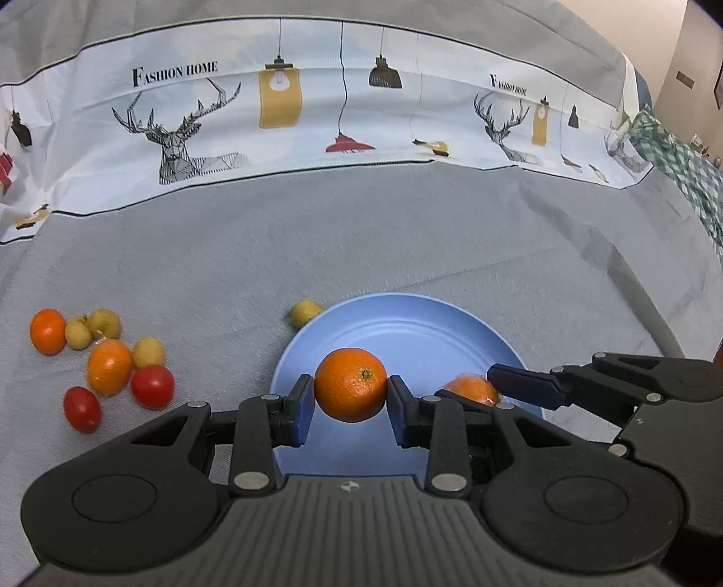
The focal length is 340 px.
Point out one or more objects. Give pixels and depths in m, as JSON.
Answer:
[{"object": "grey cloth", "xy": [406, 235], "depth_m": 0.365}]

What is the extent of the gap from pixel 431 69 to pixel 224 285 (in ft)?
1.66

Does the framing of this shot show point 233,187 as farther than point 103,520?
Yes

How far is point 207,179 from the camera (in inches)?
14.60

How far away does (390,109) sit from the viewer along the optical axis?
492mm

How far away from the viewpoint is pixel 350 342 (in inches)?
10.15

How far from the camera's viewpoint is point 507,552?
0.04 m

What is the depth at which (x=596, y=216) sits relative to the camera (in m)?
0.52

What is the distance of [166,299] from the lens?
0.851 ft

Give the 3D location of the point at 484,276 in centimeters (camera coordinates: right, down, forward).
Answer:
(14.3, -2.9, 34.6)

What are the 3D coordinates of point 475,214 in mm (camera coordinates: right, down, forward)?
(164, -118, 418)

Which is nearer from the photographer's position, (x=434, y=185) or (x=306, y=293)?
(x=306, y=293)

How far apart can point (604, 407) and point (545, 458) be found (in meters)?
0.10

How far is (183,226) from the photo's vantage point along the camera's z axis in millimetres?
316

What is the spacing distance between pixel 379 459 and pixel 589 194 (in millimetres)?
735

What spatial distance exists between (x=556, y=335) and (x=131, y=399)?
1.293 ft

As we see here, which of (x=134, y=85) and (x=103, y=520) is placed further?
(x=134, y=85)

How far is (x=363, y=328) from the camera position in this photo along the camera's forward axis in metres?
0.27
